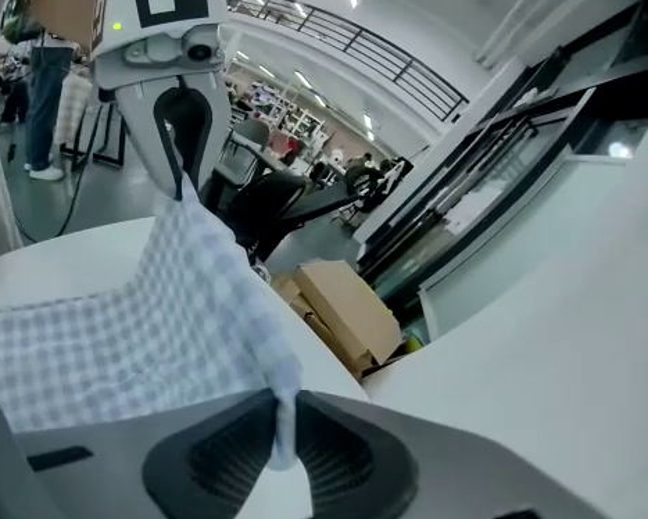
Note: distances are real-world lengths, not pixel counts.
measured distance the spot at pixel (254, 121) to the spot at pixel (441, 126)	3.1 m
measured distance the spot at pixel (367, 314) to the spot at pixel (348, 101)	5.0 m
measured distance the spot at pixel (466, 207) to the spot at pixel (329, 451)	1.8 m
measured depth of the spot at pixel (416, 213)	2.6 m
